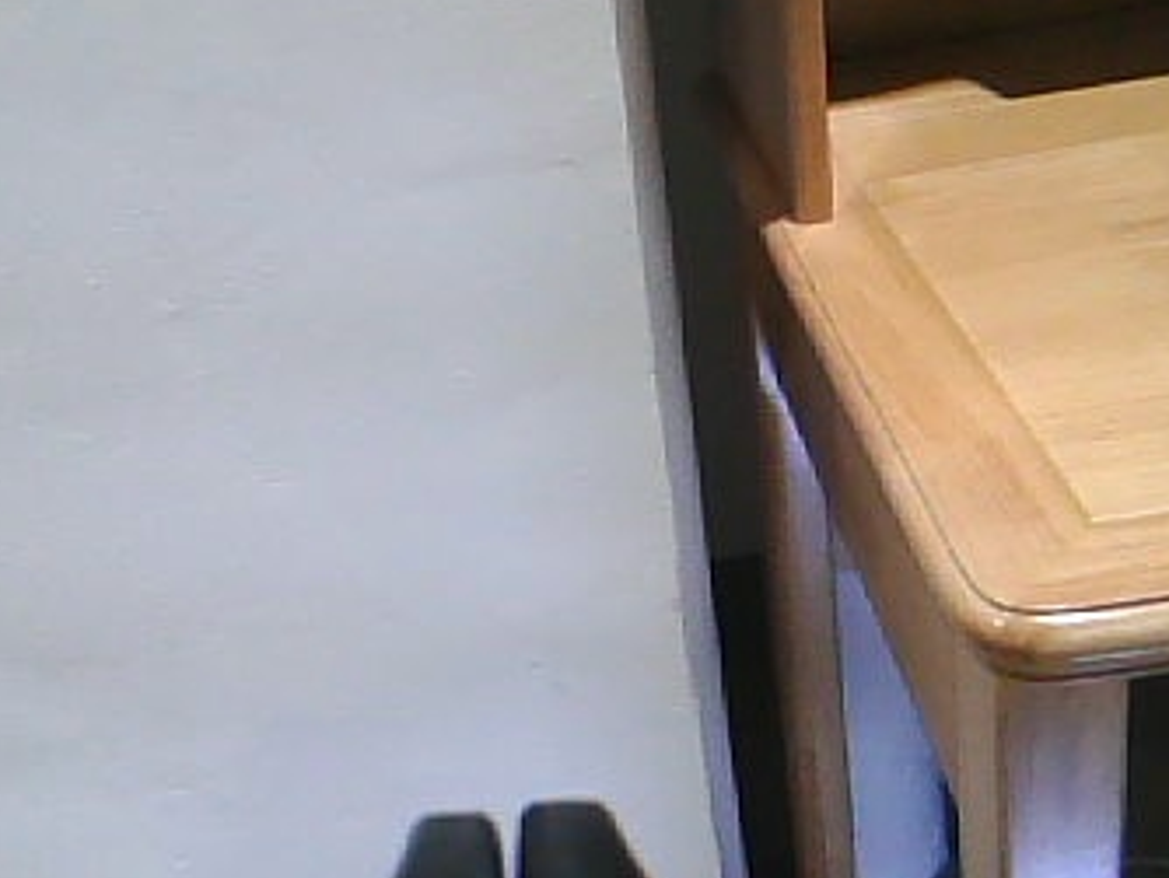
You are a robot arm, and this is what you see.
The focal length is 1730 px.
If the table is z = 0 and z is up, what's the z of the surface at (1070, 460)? 0.000 meters
